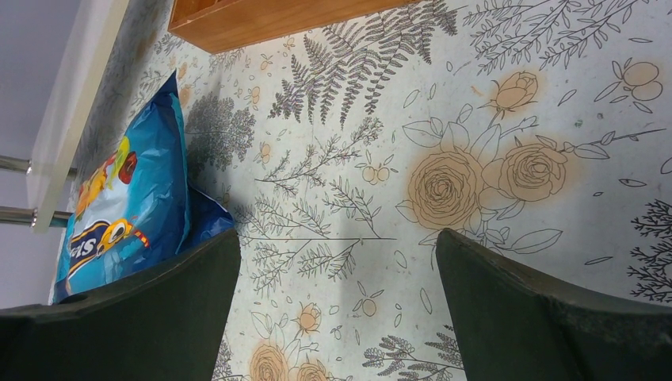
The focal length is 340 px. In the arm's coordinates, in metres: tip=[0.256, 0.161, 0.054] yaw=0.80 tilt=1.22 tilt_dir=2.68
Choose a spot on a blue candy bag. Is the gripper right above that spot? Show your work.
Blue candy bag: pixel (127, 230)
Where the gripper would land: (397, 244)
Gap right in the picture ≈ -0.191 m
Gap up in the picture ≈ 0.017 m
Picture right, in the arm's axes = (cos(yaw), sin(yaw)) = (cos(0.80), sin(0.80)) = (0.697, 0.717)
Picture up, in the arm's axes = (-sin(yaw), cos(yaw)) = (-0.717, 0.697)
Move = gap right × picture right + gap up × picture up = -0.191 × (0.697, 0.717) + 0.017 × (-0.717, 0.697) = (-0.145, -0.125) m
New position = tip + move = (0.256, 0.161) + (-0.145, -0.125) = (0.111, 0.036) m
Length of the move = √((-0.145)² + (-0.125)²) = 0.191 m
Lined up (within 0.02 m)? 0.191 ≥ 0.02, so no
